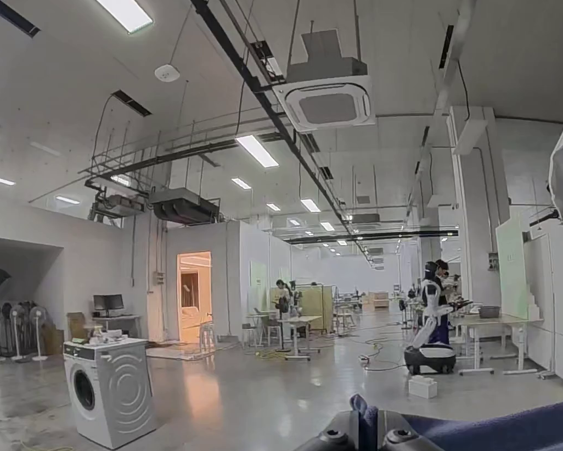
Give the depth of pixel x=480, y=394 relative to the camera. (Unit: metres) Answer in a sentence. Its depth is about 2.44 m.
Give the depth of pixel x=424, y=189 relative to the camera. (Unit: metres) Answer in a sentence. Its depth is about 7.41 m.
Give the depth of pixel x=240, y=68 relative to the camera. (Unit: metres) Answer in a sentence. Its depth is about 3.31 m.
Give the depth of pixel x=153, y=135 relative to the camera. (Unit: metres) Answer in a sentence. Its depth is about 7.56 m.
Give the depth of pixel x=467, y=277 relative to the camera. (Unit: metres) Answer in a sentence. Its depth is about 5.37 m.
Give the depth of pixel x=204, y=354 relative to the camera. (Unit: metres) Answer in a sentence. Its depth is about 6.04 m.
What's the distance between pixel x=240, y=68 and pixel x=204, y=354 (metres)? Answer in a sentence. I'd say 5.23 m.
